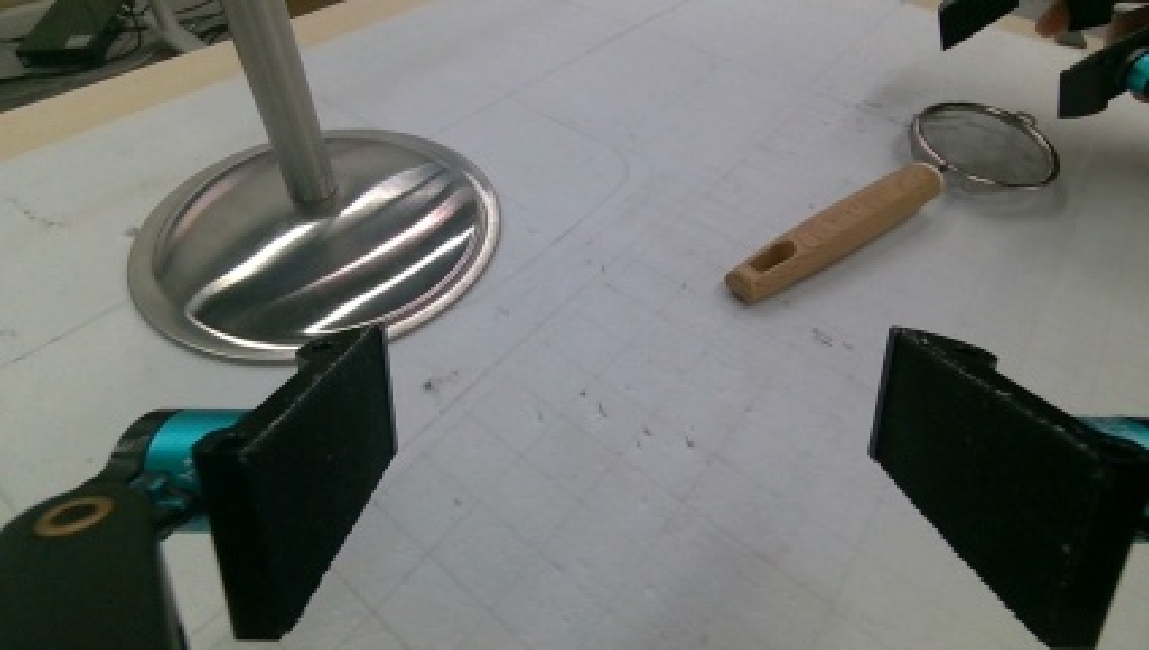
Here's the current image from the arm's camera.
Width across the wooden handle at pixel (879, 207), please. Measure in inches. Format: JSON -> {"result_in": 0.8}
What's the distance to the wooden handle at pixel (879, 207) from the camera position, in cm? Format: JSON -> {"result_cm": 25.0}
